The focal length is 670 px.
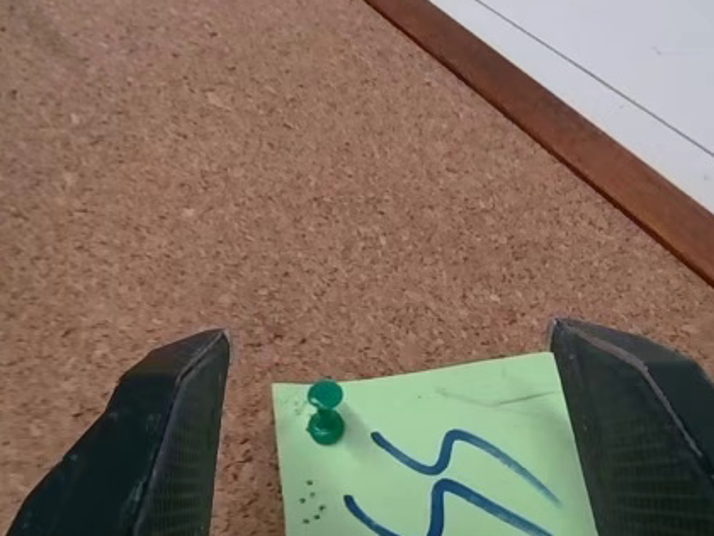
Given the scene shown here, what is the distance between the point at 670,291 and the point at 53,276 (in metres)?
0.15

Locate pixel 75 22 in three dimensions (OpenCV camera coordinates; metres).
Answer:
(-0.094, -0.082, 0.220)

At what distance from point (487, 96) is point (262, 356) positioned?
0.358 ft

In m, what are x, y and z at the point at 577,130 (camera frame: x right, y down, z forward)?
(0.063, -0.039, 0.194)

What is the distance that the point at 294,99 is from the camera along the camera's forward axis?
7.84 inches

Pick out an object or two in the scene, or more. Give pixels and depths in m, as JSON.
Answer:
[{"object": "dark green pushpin", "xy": [325, 412], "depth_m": 0.135}, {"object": "green note", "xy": [458, 516], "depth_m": 0.126}]

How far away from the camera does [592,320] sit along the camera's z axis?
0.511 feet

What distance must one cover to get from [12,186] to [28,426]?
0.234 ft

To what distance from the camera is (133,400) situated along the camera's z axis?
3.02 inches

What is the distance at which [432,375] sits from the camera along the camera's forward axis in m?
0.14

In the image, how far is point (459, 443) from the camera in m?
0.14

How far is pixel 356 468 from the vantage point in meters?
0.13

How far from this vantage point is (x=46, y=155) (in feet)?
0.59

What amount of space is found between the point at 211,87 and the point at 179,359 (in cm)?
13.0

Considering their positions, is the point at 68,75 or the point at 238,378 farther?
the point at 68,75

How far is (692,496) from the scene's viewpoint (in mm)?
68

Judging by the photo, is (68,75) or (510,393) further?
(68,75)

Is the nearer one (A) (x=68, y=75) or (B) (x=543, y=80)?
(A) (x=68, y=75)
